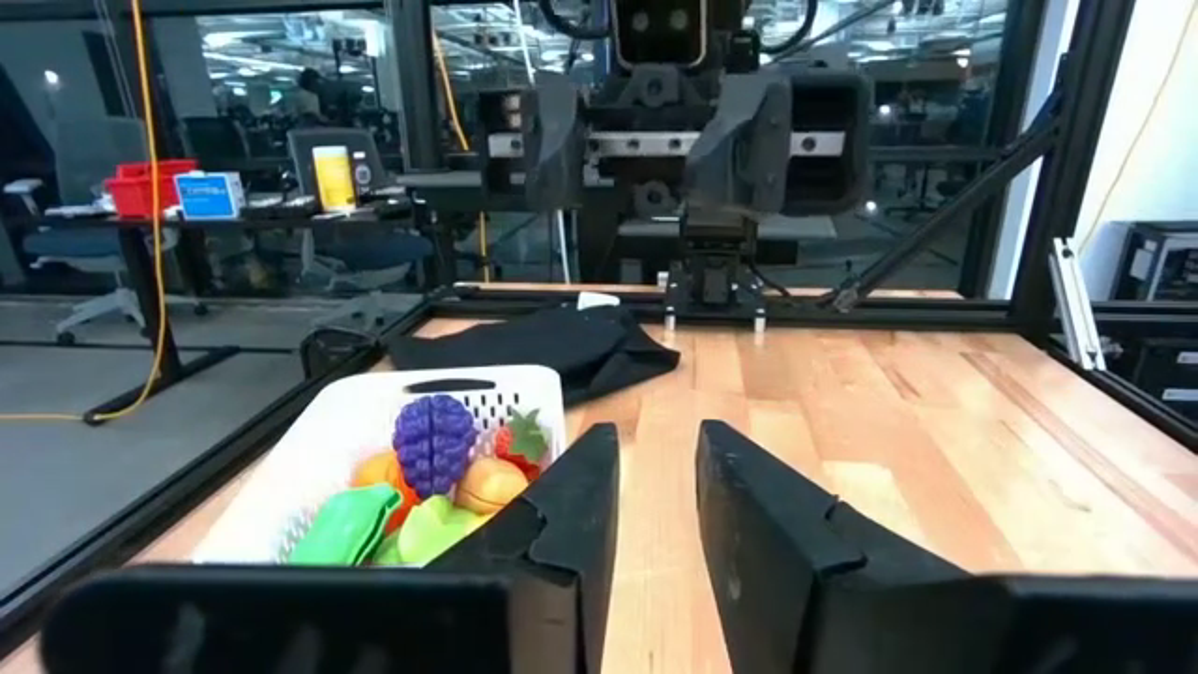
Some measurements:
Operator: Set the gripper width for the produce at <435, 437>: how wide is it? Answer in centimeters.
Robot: approximately 4.7 cm
